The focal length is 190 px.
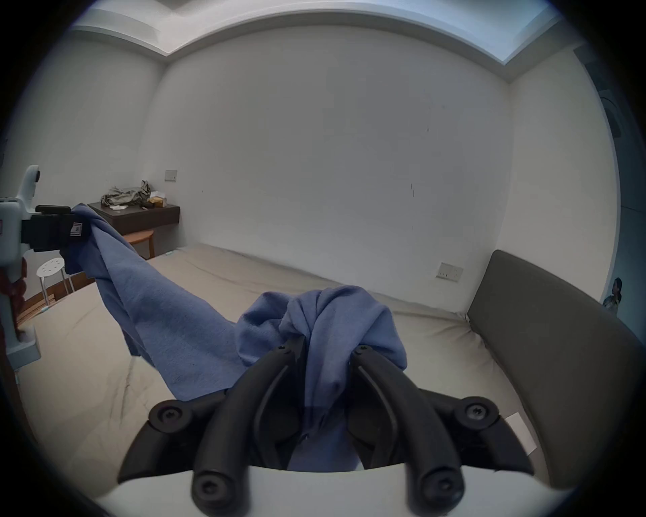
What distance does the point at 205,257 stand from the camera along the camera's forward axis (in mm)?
1047

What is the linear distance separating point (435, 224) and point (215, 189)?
4.728ft

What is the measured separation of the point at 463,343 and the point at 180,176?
218.9 centimetres

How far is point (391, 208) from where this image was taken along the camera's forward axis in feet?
3.274

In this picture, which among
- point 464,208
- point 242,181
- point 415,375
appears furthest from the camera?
point 242,181

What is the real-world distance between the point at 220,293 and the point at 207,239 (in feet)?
2.304

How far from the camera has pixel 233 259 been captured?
3.722 ft

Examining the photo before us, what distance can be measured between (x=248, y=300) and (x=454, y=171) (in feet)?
4.234

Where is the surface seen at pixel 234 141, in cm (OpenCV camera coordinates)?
(-58.8, -78.0, 103.1)

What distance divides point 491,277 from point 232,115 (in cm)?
197.8

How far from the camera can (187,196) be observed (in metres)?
1.200

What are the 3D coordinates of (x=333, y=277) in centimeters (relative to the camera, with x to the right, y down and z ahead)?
(6.9, 11.4, 116.8)

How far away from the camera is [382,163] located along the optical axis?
3.072 feet

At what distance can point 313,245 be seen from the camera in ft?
3.724

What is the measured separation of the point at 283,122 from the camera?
954 mm

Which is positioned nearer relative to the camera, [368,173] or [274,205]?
[368,173]

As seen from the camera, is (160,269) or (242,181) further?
(242,181)

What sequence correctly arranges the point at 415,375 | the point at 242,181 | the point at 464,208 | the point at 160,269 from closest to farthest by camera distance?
1. the point at 415,375
2. the point at 160,269
3. the point at 464,208
4. the point at 242,181

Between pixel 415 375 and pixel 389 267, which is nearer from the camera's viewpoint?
pixel 415 375

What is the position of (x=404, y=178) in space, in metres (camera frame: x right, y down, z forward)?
(0.454, -0.447, 0.938)

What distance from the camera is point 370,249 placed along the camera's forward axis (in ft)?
3.554

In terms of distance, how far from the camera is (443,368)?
0.580 meters

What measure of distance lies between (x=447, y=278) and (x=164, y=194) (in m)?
2.129
